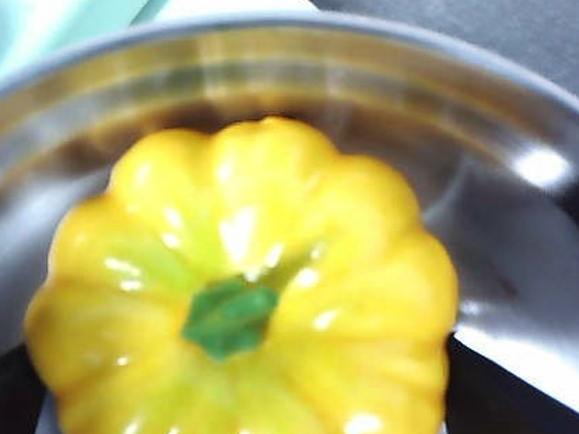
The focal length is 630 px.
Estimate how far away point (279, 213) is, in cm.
11.2
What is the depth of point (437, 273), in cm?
10.8
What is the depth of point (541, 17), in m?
0.230
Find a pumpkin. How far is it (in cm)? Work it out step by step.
Position in the image: (244, 326)
Edges: (27, 331), (448, 331)
Size in the image = 448 - 27 = 421 px
Actual size ~ 7.2 cm
Depth = focal length * actual size / size in the image = 630 * 7.2 / 421 = 10.8 cm
